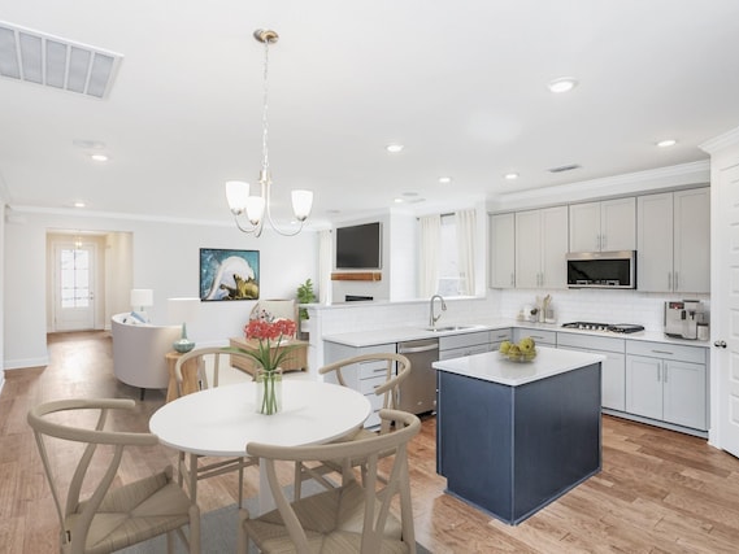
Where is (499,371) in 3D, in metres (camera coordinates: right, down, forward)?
(0.76, 0.56, 2.69)

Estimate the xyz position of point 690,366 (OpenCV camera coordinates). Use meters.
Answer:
(2.77, 0.77, 3.98)

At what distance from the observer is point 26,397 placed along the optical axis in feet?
17.0

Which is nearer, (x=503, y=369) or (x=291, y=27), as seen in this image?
(x=291, y=27)

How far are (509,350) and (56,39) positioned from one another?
290 cm

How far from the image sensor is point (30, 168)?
176 inches

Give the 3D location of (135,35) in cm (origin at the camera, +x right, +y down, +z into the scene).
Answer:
(-103, -106, 200)

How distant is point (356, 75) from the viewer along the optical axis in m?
2.42

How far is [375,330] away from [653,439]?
2577 mm

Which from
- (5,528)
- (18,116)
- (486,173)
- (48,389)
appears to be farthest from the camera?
(48,389)

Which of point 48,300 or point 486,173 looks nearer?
point 486,173

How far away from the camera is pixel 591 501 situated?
281 centimetres

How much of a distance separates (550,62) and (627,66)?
417 mm

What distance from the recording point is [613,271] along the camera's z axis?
472cm

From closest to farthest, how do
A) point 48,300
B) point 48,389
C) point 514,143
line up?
point 514,143, point 48,389, point 48,300

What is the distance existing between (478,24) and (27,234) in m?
7.68

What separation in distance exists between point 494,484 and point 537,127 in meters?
2.39

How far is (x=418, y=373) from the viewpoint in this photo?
4.30 meters

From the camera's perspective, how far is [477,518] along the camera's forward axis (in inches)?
103

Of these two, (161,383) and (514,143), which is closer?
(514,143)

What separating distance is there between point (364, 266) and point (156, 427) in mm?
6032

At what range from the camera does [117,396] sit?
5228 millimetres

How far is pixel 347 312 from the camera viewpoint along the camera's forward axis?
14.4 feet
